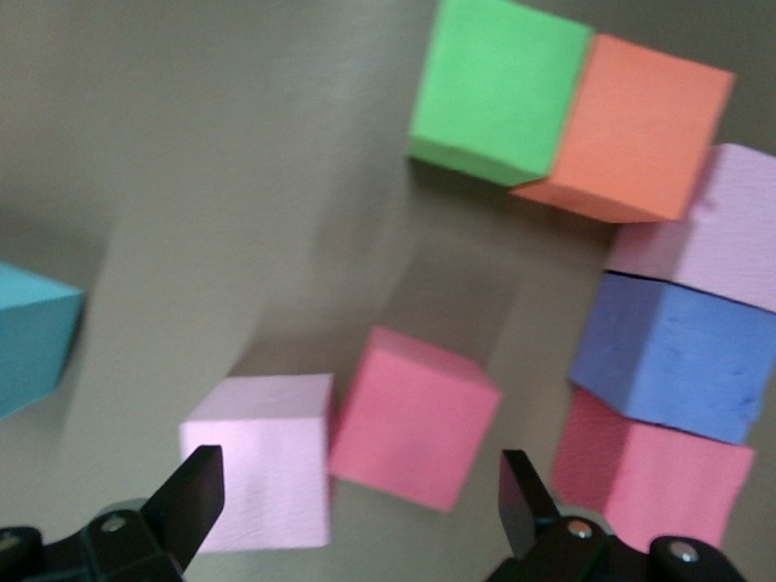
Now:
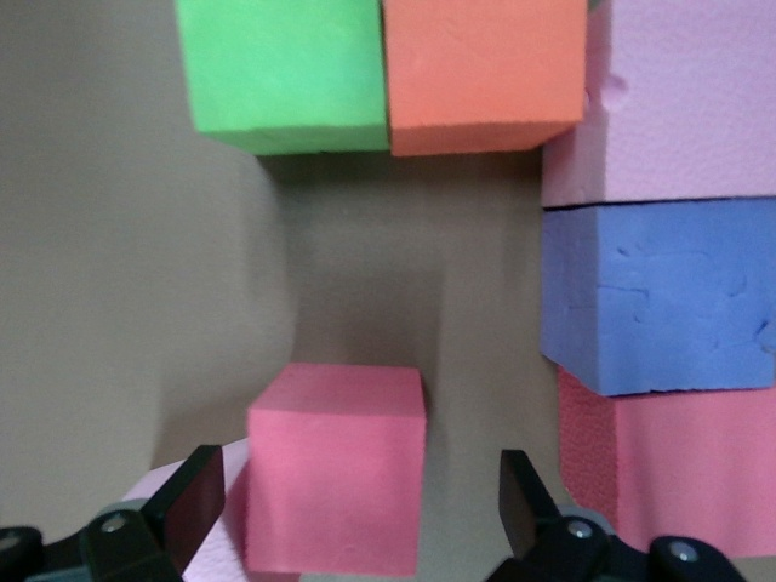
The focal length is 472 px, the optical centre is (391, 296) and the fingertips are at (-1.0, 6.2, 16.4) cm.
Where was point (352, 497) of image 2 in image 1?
[426, 437]
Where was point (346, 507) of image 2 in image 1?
[419, 443]
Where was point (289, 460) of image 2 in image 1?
[392, 395]
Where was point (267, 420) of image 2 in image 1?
[386, 360]
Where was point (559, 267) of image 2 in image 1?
[611, 317]
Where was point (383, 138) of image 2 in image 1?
[520, 182]
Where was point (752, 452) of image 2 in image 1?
[712, 488]
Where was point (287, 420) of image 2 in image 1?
[402, 365]
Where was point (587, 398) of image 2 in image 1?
[600, 419]
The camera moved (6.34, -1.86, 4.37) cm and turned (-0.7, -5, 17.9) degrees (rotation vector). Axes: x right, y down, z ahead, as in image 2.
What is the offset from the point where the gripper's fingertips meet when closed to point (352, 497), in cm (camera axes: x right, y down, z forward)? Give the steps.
Same point in image 1: (426, 437)
Lens distortion: small
With the camera's turn undone = (426, 437) rotated by (0.7, 5, -17.9) degrees = (508, 409)
Disparity in x = 508 - 352 = 156 px
Pixels from centre = 508 - 391 = 117 px
Depth = (focal length * move right - pixels from centre * move ahead) / disparity = (472 * 6.34 - 117 * 4.37) / 156 = (2992.48 - 511.29) / 156 = 2481.19 / 156 = 15.9 cm
Right of the camera = (x - centre x) * depth / focal length = (352 - 391) * 15.9 / 472 = -1.3 cm
Down from the camera = (y - centre y) * depth / focal length = (497 - 296) * 15.9 / 472 = 6.8 cm
Offset = (right, down, depth) - fingertips = (-1.3, 6.8, 15.9) - (-1.0, 6.2, 16.4) = (-0.3, 0.6, -0.5) cm
Between the fingers? yes
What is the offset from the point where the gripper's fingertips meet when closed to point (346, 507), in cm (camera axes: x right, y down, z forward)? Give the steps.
Same point in image 1: (419, 443)
Lens distortion: small
With the camera's turn undone = (419, 443) rotated by (0.7, 5, -17.9) degrees = (503, 416)
Disparity in x = 503 - 346 = 157 px
Pixels from centre = 503 - 391 = 112 px
Depth = (focal length * move right - pixels from centre * move ahead) / disparity = (472 * 6.34 - 112 * 4.37) / 157 = (2992.48 - 489.44) / 157 = 2503.04 / 157 = 15.9 cm
Right of the camera = (x - centre x) * depth / focal length = (346 - 391) * 15.9 / 472 = -1.5 cm
Down from the camera = (y - centre y) * depth / focal length = (507 - 296) * 15.9 / 472 = 7.1 cm
Offset = (right, down, depth) - fingertips = (-1.5, 7.1, 15.9) - (-1.0, 6.2, 16.4) = (-0.5, 0.9, -0.5) cm
Between the fingers? yes
